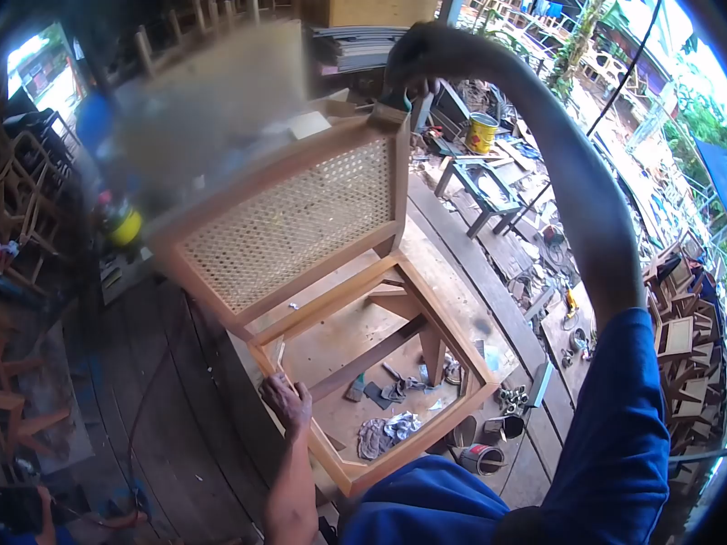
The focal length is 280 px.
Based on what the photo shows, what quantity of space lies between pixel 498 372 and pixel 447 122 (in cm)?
219.9

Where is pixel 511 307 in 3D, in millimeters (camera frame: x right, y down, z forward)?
(1037, 238, 1738)

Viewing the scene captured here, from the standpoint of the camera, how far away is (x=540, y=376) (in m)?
1.47

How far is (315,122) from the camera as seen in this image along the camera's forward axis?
1154 mm

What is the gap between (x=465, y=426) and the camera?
1240 mm

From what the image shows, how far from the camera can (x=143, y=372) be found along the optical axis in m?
1.35

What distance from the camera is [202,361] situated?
1.39m

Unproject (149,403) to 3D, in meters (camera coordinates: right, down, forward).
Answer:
(-1.410, 0.873, 1.288)

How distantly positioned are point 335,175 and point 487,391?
0.66 m

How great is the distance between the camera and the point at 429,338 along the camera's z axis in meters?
0.85

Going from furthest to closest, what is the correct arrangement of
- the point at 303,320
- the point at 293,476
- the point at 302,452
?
1. the point at 303,320
2. the point at 302,452
3. the point at 293,476

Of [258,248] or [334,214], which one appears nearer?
[258,248]

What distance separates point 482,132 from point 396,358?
2.64 m

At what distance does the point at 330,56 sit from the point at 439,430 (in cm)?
216.4

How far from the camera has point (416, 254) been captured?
1.33 m

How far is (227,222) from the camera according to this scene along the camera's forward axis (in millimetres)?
388

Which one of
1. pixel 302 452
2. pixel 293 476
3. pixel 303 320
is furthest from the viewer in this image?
pixel 303 320

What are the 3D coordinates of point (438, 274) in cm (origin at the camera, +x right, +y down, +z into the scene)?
(34.7, 0.7, 125.8)

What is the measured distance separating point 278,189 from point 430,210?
1.74 metres

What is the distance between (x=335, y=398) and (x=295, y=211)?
83.7 cm

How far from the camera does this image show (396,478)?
20.40 inches
